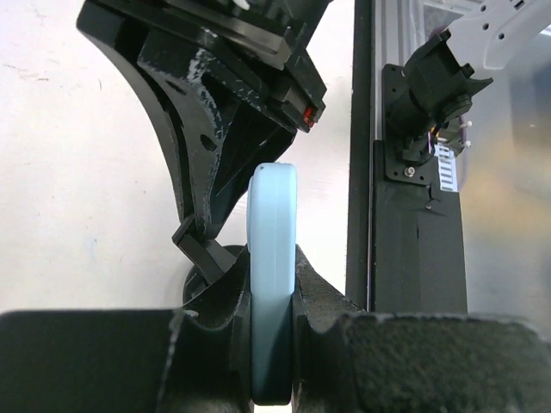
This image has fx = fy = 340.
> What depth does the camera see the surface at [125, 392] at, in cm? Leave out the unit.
3.0
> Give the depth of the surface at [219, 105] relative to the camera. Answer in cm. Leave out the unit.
12.4
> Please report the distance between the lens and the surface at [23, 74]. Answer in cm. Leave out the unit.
41.9
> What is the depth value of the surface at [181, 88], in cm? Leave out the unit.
11.0
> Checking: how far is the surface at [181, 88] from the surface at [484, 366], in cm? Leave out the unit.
10.9
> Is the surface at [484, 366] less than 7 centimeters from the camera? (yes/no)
yes
